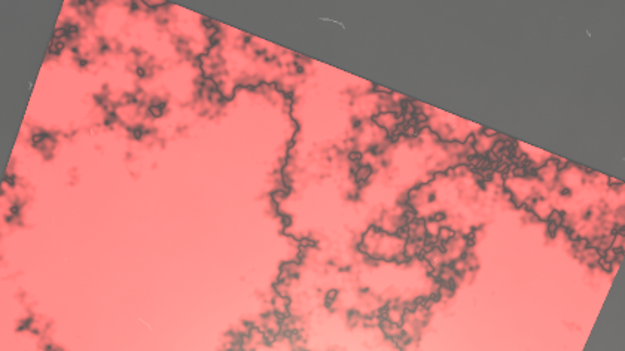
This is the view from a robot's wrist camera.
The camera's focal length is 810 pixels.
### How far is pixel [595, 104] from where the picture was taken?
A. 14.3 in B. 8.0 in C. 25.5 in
A.

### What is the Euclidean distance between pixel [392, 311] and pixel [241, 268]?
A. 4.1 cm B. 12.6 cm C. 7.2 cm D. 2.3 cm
C.

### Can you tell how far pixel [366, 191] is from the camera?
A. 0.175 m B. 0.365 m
B.

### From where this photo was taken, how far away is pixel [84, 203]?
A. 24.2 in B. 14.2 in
B.

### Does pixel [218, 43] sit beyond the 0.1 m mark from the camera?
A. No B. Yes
B.

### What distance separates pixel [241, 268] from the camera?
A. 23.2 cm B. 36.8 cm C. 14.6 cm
B.

